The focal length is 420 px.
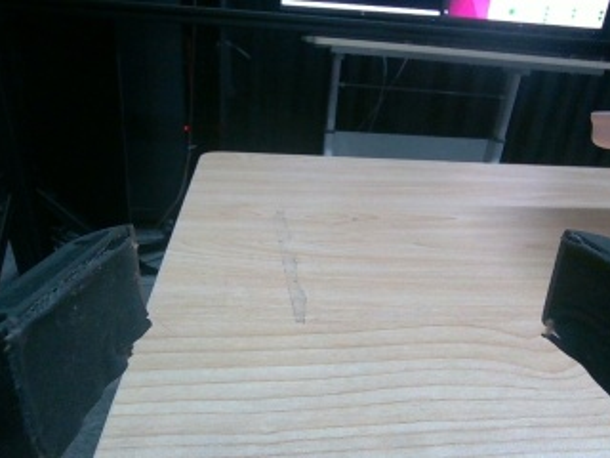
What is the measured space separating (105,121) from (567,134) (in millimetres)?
1335

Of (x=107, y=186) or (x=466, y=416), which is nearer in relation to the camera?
(x=466, y=416)

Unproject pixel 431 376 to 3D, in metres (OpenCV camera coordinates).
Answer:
(0.061, 0.071, 0.197)

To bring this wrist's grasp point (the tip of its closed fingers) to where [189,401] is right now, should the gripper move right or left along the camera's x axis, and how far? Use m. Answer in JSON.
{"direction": "left", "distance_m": 0.058}

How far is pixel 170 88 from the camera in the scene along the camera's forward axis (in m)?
1.038

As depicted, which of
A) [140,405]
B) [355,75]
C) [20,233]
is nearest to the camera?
[140,405]

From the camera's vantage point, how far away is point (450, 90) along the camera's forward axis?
1.148 metres

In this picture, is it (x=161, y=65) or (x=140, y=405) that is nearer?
(x=140, y=405)

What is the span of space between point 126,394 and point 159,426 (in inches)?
0.89

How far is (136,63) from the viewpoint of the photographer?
1001 mm

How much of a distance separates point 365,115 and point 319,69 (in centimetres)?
17.9

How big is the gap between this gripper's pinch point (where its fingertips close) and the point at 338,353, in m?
0.108

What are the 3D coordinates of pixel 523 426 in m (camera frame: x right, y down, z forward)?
(0.092, 0.084, 0.174)

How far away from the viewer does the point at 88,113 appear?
3.350 ft

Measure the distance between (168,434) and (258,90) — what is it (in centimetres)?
102.3

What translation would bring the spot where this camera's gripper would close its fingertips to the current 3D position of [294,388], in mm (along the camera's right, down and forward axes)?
(-14, 64, 71)

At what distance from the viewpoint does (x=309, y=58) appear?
106.3 cm

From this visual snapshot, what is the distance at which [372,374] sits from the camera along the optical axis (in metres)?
0.195

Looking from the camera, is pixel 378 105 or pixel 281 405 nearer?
pixel 281 405

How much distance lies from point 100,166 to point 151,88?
0.250 m

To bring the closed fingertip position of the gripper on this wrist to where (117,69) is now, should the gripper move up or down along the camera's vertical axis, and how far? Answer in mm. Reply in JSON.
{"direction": "up", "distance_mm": 391}

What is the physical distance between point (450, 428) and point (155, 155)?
1073mm

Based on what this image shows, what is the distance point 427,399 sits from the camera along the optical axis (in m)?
0.184

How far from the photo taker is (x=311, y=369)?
0.196m

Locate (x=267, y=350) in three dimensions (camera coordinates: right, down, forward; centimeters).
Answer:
(-1.8, 6.0, 20.5)

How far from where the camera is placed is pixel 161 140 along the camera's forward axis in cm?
108.6

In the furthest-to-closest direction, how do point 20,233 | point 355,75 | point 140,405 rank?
1. point 355,75
2. point 20,233
3. point 140,405
